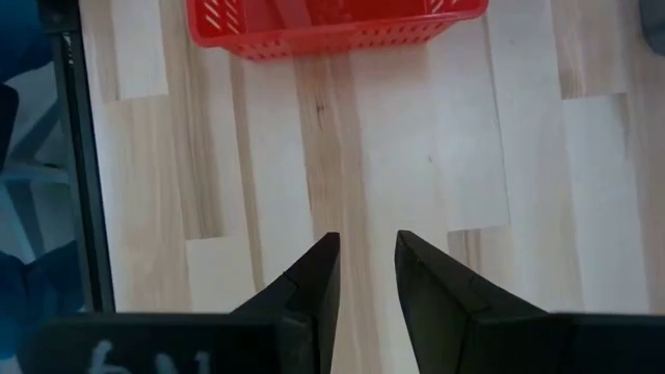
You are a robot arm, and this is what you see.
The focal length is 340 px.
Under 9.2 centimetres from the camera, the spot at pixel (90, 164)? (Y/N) N
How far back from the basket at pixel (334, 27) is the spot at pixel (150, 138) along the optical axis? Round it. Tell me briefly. Just about 6 centimetres.
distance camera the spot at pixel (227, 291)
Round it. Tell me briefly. Estimated at 23 centimetres.
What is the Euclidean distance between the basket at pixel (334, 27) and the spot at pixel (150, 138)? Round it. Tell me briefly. Somewhere around 15 centimetres.
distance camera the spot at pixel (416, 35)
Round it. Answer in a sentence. It's roughly 20 centimetres from the lens.
